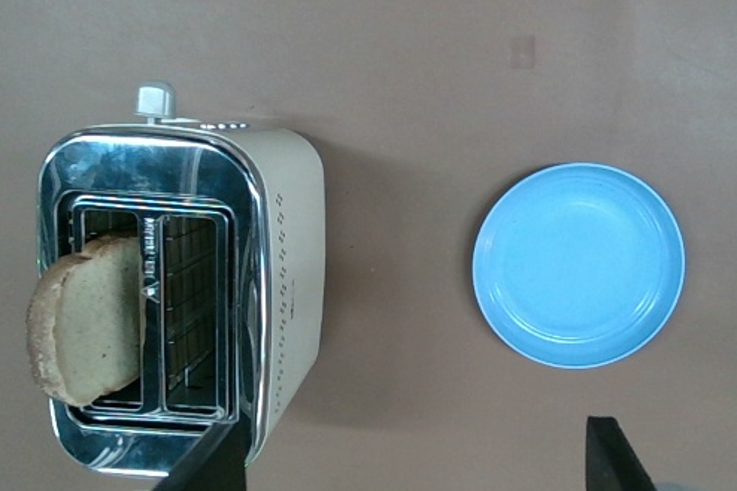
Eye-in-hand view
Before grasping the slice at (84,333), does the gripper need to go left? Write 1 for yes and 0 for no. 1
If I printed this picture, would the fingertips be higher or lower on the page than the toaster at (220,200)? lower
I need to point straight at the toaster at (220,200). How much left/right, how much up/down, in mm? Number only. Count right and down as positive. -141, -53
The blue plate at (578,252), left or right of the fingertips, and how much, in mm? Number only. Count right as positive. 127
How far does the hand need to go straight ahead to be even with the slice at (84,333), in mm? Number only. 194
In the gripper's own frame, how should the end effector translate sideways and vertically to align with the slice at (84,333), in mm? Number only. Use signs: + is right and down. -223, 30
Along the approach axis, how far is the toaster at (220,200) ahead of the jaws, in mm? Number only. 210
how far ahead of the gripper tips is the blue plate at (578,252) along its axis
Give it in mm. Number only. 391
